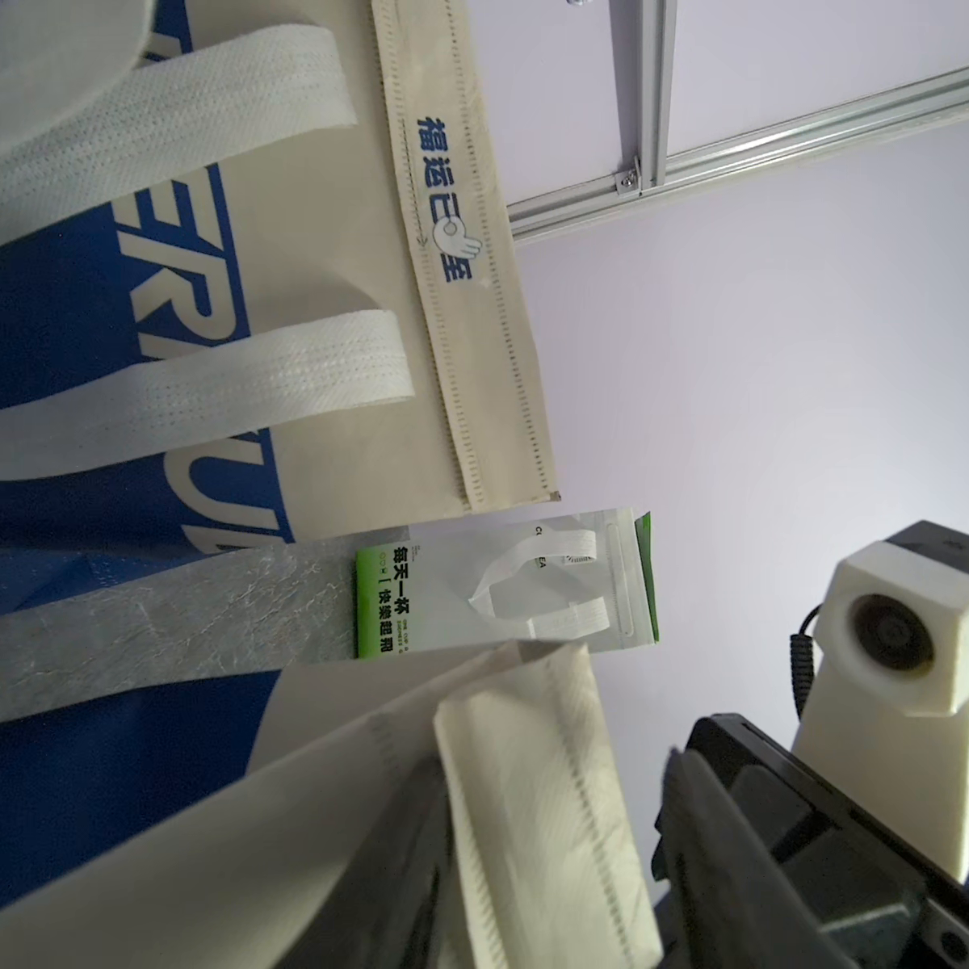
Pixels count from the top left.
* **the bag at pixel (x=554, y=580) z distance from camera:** 475 mm
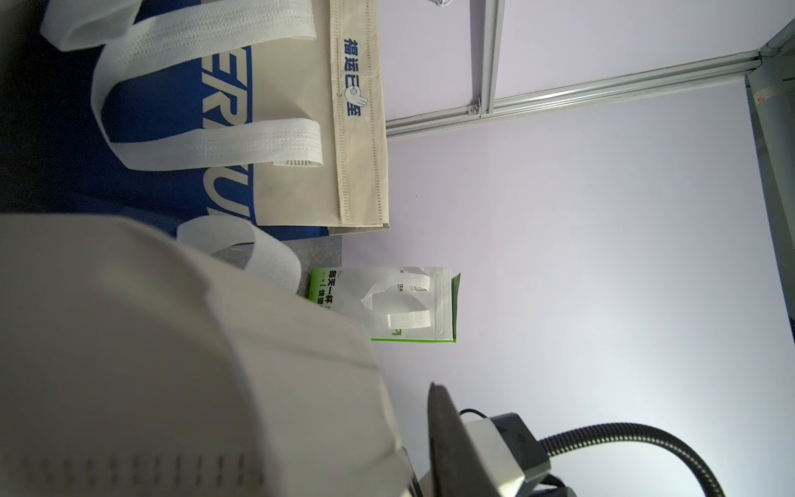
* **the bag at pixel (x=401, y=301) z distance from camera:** 470 mm
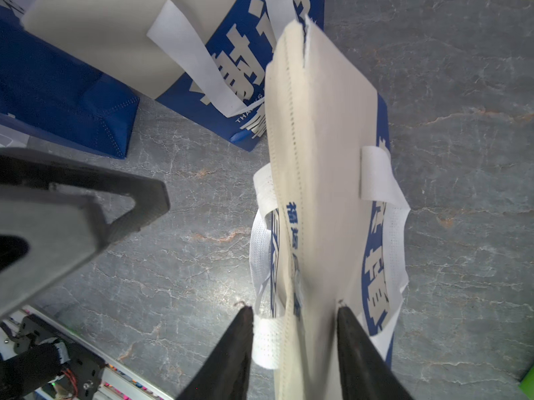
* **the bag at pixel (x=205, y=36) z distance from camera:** 172 mm
